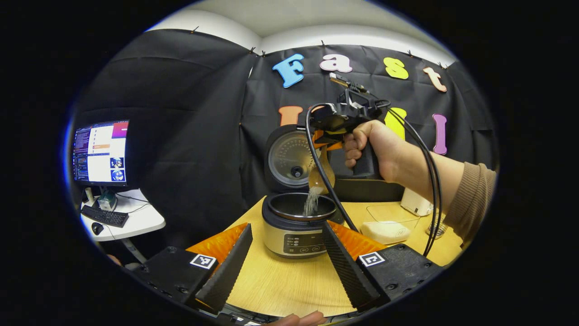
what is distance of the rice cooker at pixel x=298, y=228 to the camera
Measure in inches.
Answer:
Around 10.0 in.
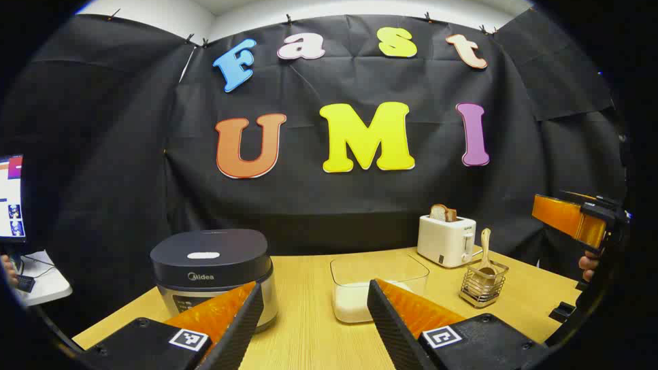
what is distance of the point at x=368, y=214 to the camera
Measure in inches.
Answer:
Around 29.5 in.
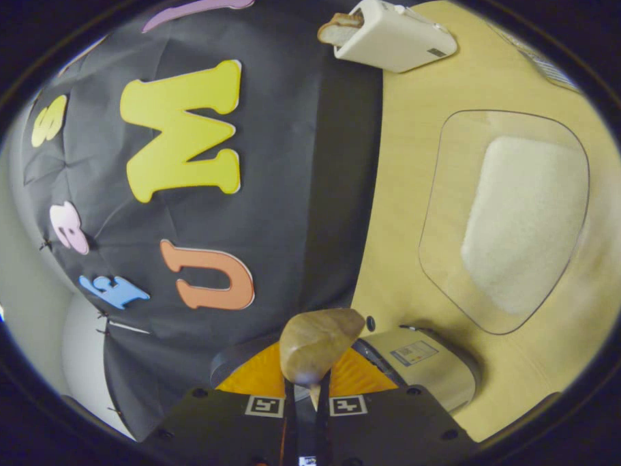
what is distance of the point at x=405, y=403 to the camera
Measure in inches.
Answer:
Around 2.0 in.
